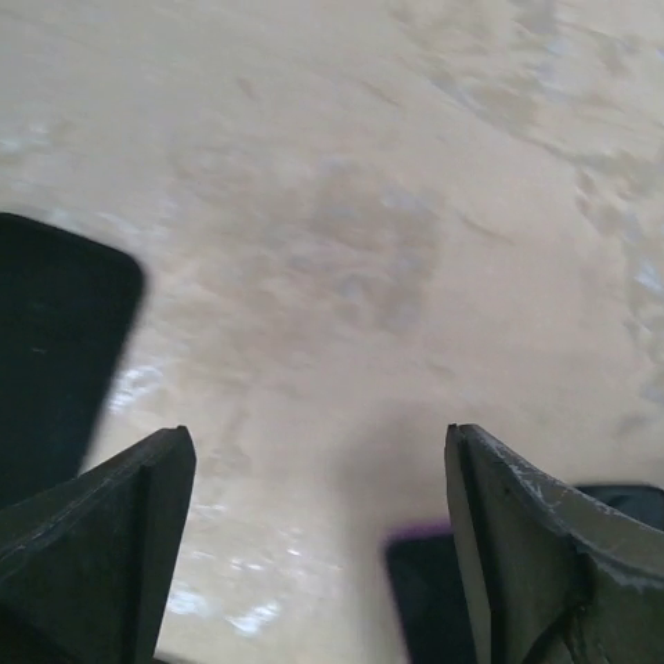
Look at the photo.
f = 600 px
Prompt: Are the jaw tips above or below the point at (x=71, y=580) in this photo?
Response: Above.

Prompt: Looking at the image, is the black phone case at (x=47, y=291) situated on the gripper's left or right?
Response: Left.

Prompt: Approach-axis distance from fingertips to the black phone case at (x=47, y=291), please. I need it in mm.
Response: ~111 mm.

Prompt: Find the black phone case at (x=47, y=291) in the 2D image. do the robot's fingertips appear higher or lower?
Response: Lower.

